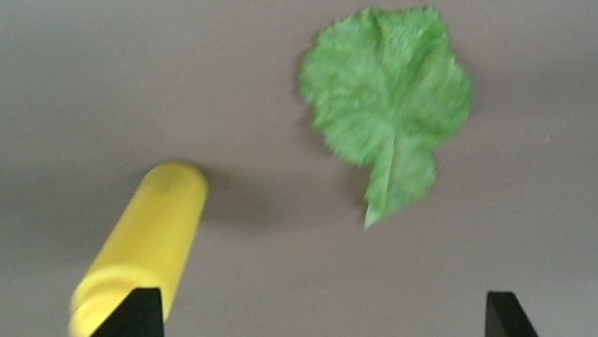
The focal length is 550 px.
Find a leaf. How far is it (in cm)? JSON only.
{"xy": [385, 87], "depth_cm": 38.9}
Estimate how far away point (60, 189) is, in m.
0.400
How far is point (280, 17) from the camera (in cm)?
37.5
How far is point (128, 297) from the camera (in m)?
0.141
